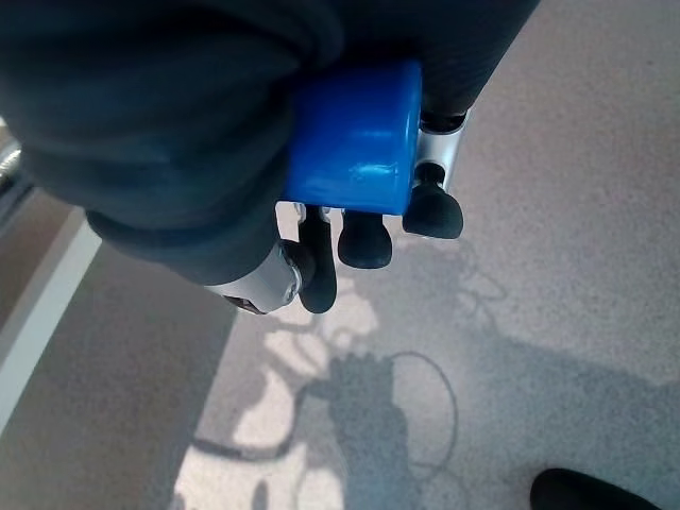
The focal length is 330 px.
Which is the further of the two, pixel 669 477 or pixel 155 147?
pixel 669 477

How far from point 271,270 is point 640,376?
43.1 cm

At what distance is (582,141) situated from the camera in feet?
1.389

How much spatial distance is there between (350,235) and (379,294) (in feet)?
0.929

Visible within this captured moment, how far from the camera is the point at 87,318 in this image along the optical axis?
440 mm

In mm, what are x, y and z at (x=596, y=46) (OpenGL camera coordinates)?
(376, 310, -457)

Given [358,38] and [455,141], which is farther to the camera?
[455,141]

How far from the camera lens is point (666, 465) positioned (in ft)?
1.021

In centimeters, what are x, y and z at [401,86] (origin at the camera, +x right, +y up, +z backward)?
(1.7, 4.1, -7.4)

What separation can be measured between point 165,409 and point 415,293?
318 millimetres

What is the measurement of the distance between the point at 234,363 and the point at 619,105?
1.918 feet

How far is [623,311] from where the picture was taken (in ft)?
1.179

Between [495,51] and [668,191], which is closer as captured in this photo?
[495,51]

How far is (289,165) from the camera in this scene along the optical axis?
82 millimetres

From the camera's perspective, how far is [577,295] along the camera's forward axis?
37.4 cm

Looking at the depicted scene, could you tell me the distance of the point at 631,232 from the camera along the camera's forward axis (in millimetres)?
380

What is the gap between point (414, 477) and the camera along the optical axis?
1.150 ft

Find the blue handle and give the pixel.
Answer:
(356, 139)
